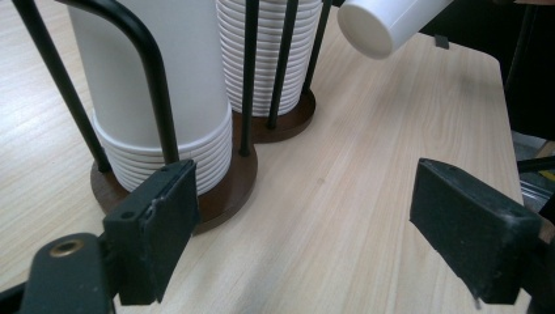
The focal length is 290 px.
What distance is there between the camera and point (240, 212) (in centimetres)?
18.6

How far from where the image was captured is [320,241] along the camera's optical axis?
0.588ft

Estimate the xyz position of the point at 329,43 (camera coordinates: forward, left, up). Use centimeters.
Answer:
(39.1, -7.1, 15.7)

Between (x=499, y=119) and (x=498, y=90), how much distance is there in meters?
0.075

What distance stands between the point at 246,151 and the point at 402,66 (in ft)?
0.921

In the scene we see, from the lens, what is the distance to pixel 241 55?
0.202m

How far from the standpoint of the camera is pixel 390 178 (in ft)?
0.745

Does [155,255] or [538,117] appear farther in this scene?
[538,117]

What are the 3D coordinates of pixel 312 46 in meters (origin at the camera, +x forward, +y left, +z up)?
(0.238, -0.029, 0.093)

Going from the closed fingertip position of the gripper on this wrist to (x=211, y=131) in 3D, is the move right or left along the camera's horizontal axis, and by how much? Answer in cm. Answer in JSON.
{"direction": "left", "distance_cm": 4.6}

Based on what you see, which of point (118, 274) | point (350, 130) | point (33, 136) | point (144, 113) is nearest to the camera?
point (118, 274)

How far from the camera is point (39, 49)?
12.0cm

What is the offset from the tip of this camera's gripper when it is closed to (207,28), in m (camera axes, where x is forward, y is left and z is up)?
(0.009, 0.040, 0.064)

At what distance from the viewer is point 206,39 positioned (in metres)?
0.125

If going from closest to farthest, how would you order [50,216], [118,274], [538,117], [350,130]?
[118,274] < [50,216] < [350,130] < [538,117]

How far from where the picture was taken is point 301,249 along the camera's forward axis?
17.4 cm

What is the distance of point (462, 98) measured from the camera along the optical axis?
0.337 m

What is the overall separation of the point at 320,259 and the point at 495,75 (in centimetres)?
40.2

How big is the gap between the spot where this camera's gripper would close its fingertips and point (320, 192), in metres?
0.097

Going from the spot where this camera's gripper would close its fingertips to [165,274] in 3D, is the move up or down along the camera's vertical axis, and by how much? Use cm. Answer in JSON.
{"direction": "down", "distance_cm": 2.4}

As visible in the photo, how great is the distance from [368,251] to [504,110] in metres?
0.283

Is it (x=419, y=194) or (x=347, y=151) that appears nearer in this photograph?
(x=419, y=194)

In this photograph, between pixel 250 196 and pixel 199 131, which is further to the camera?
pixel 250 196

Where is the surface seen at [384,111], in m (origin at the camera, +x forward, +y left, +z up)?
(0.293, -0.110, 0.047)

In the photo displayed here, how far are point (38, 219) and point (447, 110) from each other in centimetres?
37.0

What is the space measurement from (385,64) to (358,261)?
28.5 centimetres

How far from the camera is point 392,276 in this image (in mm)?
170
